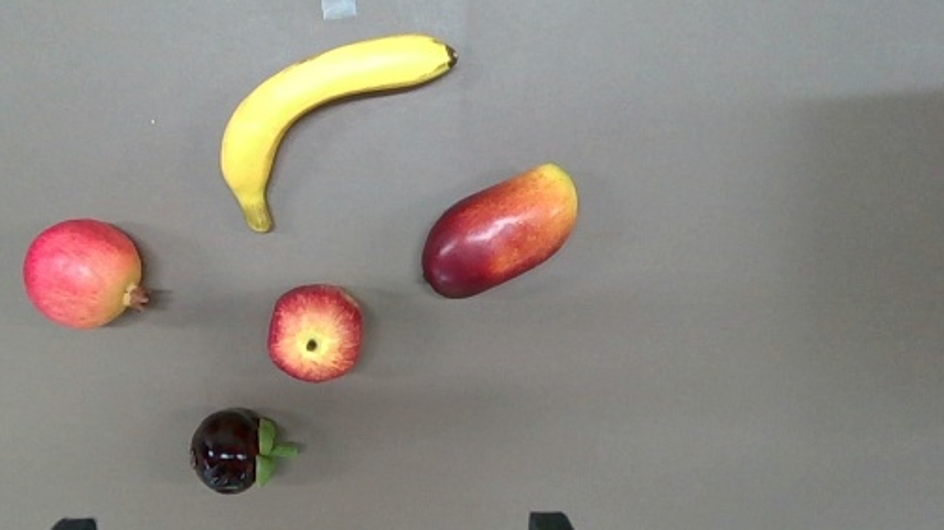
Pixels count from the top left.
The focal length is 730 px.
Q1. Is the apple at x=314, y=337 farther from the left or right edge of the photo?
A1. right

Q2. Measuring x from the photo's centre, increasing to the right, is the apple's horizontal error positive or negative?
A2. negative

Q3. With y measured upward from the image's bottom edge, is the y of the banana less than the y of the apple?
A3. no

